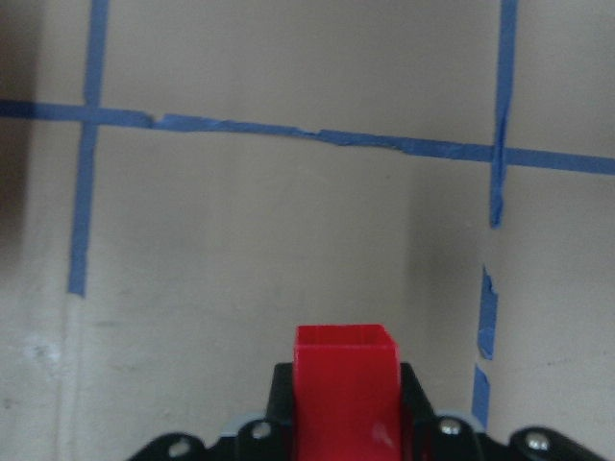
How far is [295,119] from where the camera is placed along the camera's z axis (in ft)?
0.852

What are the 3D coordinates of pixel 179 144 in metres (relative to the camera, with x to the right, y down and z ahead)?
(-0.075, -0.050, 0.258)

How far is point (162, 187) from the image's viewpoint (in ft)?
0.846

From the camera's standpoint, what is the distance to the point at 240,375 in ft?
0.849

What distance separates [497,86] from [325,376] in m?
0.209

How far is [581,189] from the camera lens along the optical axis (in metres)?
0.263

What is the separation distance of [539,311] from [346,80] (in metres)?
0.177

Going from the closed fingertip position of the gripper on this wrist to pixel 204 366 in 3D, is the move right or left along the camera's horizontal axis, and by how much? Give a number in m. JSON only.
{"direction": "left", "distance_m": 0.073}

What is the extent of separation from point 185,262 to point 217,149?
6.8 centimetres

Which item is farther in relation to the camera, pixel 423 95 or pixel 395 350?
pixel 423 95

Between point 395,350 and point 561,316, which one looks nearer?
point 395,350

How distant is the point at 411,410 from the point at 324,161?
0.164m

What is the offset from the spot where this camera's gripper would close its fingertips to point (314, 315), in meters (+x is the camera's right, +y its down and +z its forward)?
(-0.009, -0.008, 0.099)

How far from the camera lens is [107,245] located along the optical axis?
0.257 metres

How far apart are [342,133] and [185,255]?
115mm

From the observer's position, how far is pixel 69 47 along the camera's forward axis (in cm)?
25.5

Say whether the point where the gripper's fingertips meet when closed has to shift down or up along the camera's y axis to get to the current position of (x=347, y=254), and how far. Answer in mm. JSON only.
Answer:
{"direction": "up", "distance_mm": 44}

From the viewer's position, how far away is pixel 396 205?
26.1cm

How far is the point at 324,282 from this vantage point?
0.852ft

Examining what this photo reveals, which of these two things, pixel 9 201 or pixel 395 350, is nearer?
pixel 395 350

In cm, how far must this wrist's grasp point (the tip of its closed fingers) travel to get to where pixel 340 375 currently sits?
2.6

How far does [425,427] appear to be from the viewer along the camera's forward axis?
11.6 centimetres

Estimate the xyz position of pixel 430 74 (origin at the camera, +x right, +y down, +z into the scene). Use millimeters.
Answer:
(71, -92, 262)

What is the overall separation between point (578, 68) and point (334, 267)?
0.613 ft

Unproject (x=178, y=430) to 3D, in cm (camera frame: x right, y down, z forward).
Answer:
(-7.6, 11.6, 25.8)
